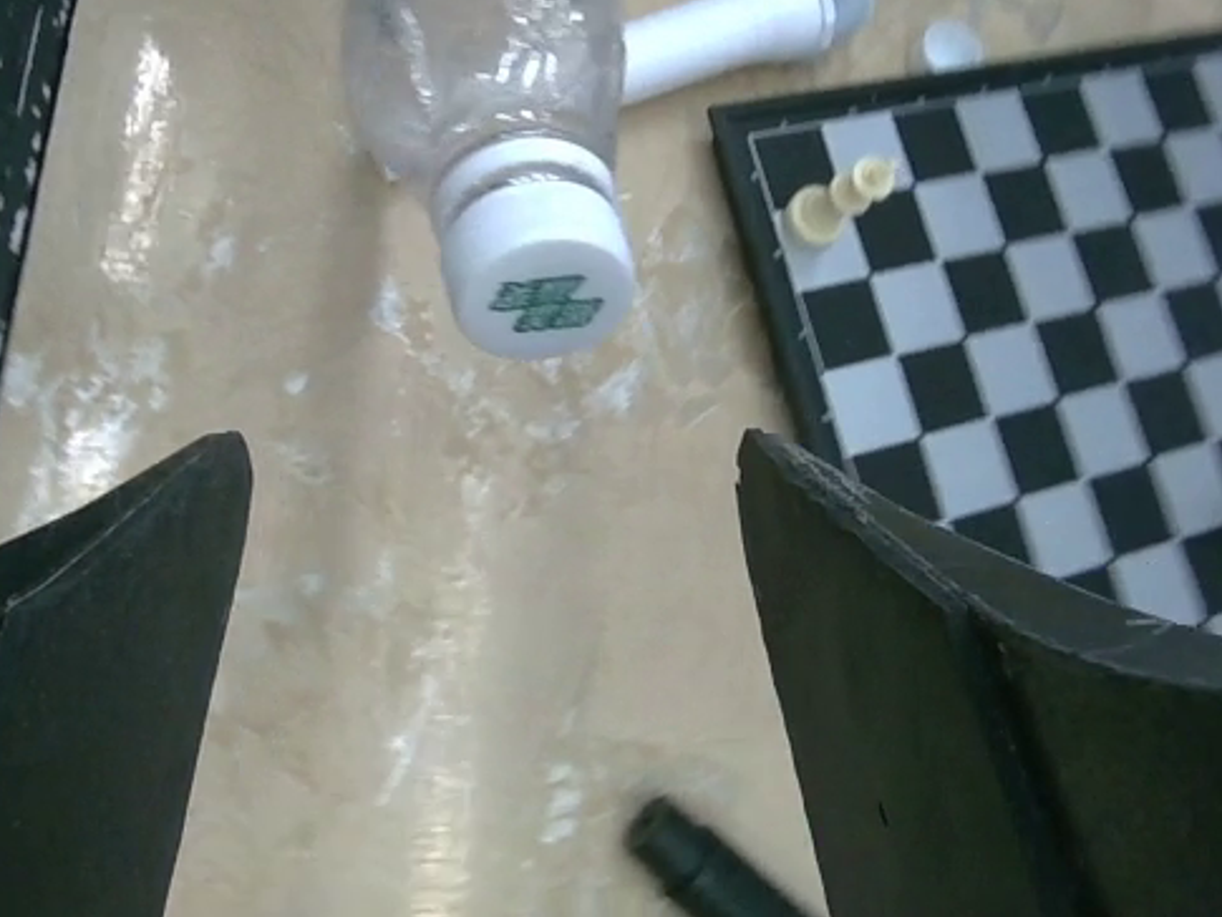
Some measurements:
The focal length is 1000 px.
Moving the chessboard @ (1031, 348) horizontally to reach the white microphone: right or left?
Answer:
left
camera-relative depth of the white cap @ (540, 273) versus the white microphone: farther or closer?
Answer:
closer
In the picture, would the white microphone be moved right or left to get to the white cap @ (540, 273)?
Answer:
left
Hey, can you tell me if the white cap @ (540, 273) is narrower than 0.01 m? Reply YES or NO.
Answer:
NO
Taking the bottle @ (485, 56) as the fixed target, in which direction, right or left, must the chessboard @ (1031, 348) travel within the frame?
Answer:
left
Along the camera's depth axis, is the chessboard @ (1031, 348) closer or farther than the bottle?
Answer:
farther
Toward the white microphone, does the chessboard @ (1031, 348) need to move up or down in the image?
Answer:
up
